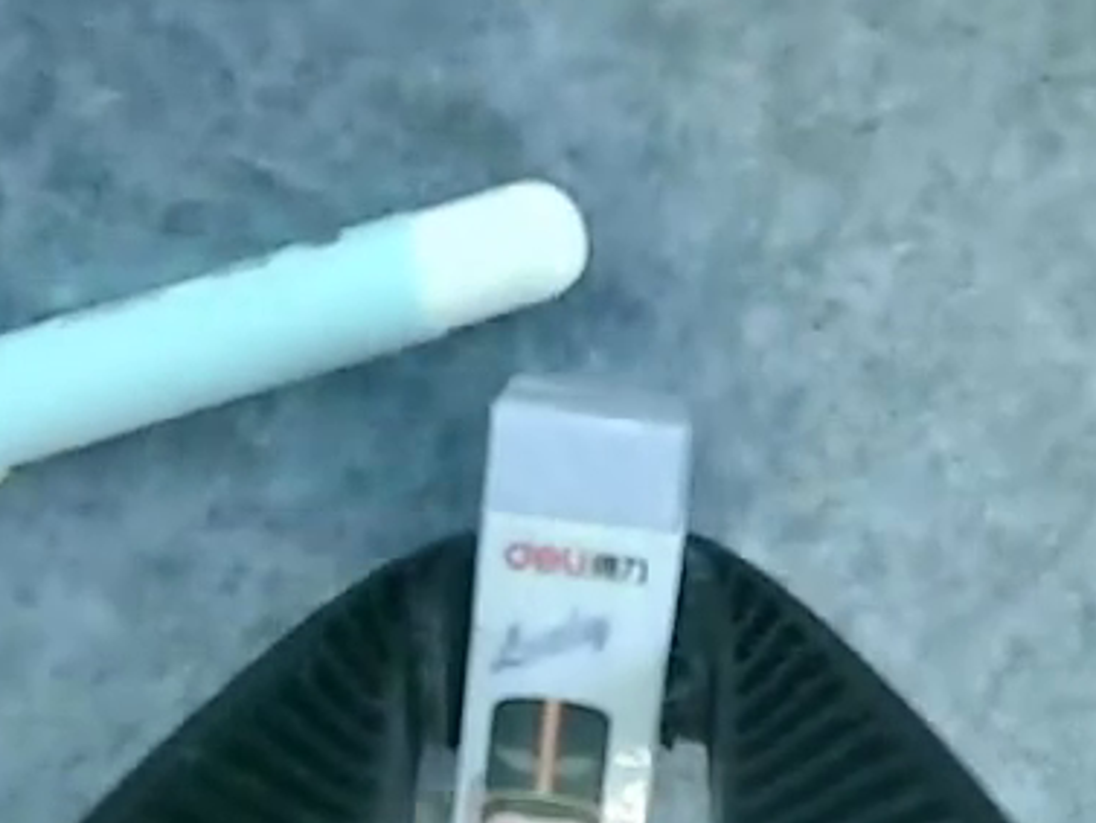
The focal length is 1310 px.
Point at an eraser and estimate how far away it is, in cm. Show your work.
Position in the image: (591, 463)
Edge pixels: (465, 697), (659, 717)
Size in the image = sqrt((659 - 465)^2 + (717 - 697)^2) = 195 px
Actual size: about 1.6 cm
Distance from the camera = focal length * actual size / size in the image = 1310 * 1.6 / 195 = 10.7 cm
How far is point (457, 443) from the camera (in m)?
0.131
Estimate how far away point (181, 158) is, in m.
0.126
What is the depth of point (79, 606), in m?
0.133
